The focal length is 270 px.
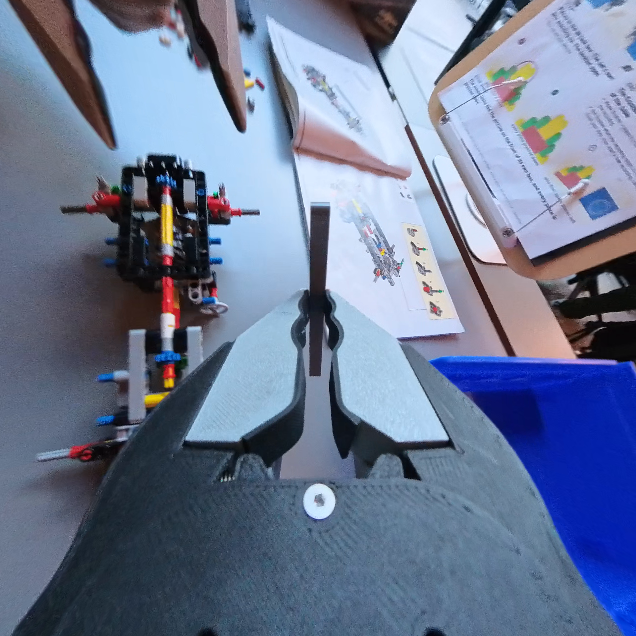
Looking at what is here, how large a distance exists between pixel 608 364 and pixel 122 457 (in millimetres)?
393

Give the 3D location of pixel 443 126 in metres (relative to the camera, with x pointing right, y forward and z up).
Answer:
(0.181, 0.384, 0.277)

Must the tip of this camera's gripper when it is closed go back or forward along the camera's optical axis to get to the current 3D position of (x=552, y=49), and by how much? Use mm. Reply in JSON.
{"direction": "forward", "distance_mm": 178}

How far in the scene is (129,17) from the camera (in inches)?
6.58

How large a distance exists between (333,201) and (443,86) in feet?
0.882

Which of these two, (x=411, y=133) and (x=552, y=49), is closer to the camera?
(x=552, y=49)

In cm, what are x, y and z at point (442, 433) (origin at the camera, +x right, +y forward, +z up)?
(3.1, 6.6, -2.9)

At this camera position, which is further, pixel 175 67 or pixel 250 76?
pixel 250 76

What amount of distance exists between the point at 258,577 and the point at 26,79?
0.405 metres

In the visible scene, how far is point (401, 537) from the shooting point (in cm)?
4.5

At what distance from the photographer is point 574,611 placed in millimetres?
40

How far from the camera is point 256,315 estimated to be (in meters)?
0.246

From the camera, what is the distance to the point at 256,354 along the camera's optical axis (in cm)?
9.0

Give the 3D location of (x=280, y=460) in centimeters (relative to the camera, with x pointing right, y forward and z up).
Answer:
(-2.9, 20.8, -11.2)

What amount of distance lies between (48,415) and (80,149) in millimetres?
224

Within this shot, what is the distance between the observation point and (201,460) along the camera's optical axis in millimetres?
60

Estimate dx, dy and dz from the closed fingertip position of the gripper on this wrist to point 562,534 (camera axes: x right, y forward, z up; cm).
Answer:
(27.0, 14.2, -25.3)

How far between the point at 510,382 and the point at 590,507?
0.178 metres

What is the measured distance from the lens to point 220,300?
9.37 inches

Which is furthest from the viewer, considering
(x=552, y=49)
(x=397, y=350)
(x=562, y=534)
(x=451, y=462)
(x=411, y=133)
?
(x=411, y=133)

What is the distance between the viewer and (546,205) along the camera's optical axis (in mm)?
332

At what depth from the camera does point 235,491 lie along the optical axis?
5.1cm

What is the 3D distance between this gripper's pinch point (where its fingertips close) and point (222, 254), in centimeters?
14.4

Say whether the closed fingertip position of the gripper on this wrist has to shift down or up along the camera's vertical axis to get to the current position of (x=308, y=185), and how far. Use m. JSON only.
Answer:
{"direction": "up", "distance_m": 0.148}

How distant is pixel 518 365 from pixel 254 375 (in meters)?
0.232

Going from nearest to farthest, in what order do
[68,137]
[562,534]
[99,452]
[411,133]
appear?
[99,452] < [68,137] < [562,534] < [411,133]

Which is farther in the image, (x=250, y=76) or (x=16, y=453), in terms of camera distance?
(x=250, y=76)
